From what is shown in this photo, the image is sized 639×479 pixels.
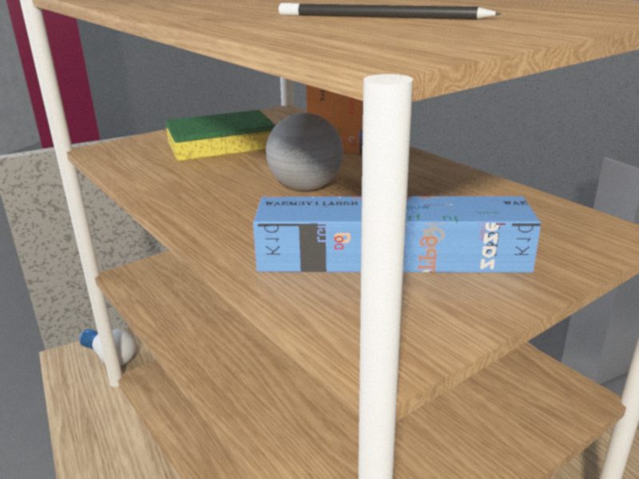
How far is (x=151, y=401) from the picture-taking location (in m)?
0.740

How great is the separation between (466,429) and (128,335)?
0.503 m

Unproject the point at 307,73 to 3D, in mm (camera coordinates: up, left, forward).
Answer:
(68, 5, 243)

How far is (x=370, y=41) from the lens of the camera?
0.910 feet

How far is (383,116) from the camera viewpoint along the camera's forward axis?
20.4 cm

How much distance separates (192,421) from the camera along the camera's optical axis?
707 mm

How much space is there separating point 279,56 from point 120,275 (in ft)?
1.705

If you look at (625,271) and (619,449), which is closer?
(625,271)

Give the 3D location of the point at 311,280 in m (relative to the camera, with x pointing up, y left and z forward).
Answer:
(-0.027, 0.005, 0.388)

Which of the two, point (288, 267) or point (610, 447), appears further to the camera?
point (610, 447)

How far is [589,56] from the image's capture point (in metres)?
0.276

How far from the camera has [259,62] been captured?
0.887 feet

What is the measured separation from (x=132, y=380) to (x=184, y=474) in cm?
18.3

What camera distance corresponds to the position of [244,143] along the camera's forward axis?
0.613 meters

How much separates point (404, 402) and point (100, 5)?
0.375m

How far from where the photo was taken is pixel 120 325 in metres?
1.222

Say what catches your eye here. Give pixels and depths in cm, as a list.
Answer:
- pen [386,11]: 34.9 cm
- box [427,241]: 38.3 cm
- bulb [120,340]: 79.5 cm
- ball [304,151]: 48.2 cm

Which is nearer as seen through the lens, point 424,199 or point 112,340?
point 424,199
